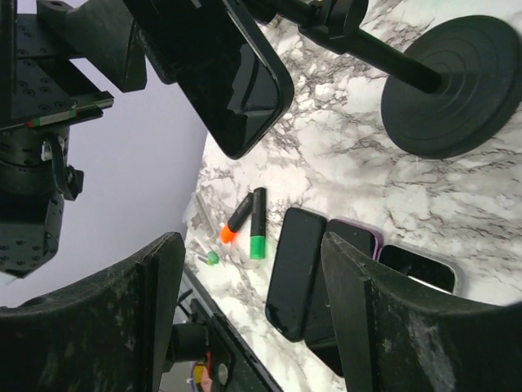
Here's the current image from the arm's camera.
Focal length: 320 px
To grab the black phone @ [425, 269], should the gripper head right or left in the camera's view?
Right.
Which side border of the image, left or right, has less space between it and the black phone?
Right.
